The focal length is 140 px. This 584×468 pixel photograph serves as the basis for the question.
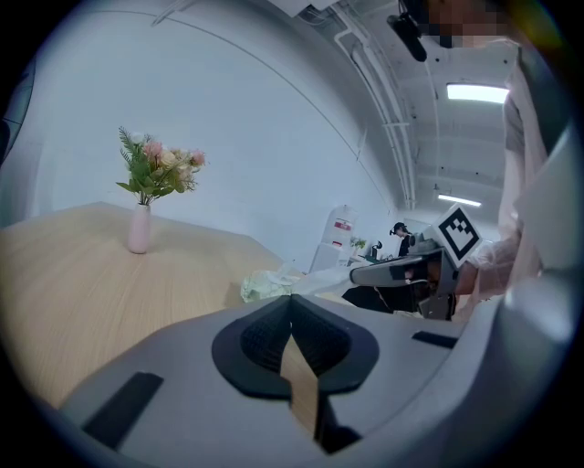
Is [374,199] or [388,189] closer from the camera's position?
[374,199]

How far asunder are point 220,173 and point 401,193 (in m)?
5.169

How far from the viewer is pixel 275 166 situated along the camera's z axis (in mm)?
983

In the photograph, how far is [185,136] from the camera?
22.63 inches

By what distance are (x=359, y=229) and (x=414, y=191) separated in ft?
7.569

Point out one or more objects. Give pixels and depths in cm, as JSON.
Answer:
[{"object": "pack", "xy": [265, 286], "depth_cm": 25.3}]

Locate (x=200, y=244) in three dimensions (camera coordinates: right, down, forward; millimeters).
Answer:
(-355, 53, 479)

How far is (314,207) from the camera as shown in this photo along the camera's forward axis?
1.348 metres

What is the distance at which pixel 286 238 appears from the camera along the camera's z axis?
1.217 meters

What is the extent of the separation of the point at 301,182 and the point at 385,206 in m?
2.703

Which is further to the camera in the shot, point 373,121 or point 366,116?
point 373,121

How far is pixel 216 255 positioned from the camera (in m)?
0.444

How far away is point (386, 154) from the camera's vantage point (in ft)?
7.924

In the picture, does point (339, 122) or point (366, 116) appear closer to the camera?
point (339, 122)

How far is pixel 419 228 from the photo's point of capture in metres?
3.425

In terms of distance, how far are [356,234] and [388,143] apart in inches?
91.90

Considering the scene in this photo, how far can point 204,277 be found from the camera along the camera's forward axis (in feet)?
0.961

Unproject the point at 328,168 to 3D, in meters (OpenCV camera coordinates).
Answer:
(0.386, -0.657, 1.348)
